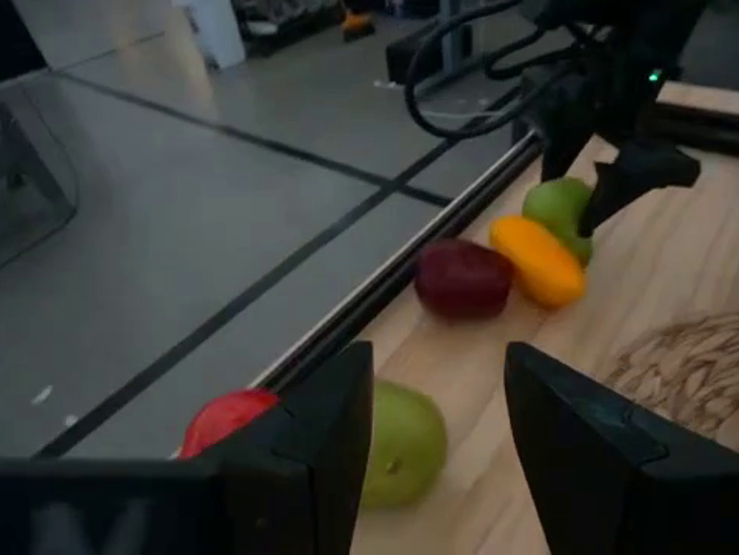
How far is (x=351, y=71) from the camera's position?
130.21 inches

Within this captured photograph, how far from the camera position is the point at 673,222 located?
488mm

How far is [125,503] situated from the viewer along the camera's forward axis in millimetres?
35

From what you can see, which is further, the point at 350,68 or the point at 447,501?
the point at 350,68

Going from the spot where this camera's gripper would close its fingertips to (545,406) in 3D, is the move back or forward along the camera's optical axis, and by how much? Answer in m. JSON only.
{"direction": "back", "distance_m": 0.026}

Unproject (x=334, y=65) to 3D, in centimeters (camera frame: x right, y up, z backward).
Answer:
(-23.2, 145.4, -344.9)

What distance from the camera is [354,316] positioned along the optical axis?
1.443 ft

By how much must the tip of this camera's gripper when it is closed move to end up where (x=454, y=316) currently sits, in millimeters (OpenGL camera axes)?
(56, -14, -315)

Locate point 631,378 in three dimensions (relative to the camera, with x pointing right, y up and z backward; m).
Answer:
(0.193, -0.074, -0.352)

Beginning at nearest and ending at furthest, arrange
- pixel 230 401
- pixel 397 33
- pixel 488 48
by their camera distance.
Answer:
pixel 230 401, pixel 488 48, pixel 397 33

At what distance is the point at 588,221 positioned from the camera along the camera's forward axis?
0.421 metres

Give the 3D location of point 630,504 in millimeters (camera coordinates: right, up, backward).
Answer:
(32, -28, -59)

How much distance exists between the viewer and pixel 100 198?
245.1cm

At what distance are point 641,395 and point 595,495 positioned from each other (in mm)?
323

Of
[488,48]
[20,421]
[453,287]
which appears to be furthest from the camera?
[488,48]

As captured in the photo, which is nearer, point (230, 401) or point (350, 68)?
point (230, 401)

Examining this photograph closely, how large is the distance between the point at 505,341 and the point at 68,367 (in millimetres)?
1636

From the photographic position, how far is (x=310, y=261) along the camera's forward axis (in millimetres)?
1876

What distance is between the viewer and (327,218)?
6.811 feet

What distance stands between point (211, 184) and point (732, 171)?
7.330ft

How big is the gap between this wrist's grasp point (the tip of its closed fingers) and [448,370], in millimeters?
300

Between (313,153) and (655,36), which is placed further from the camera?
(313,153)

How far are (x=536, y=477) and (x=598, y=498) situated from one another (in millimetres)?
21

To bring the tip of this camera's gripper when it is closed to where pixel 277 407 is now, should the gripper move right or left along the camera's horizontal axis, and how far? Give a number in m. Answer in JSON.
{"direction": "left", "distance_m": 0.031}

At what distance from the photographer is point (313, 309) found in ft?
5.508

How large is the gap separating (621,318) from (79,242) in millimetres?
2286

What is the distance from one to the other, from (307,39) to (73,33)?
2050mm
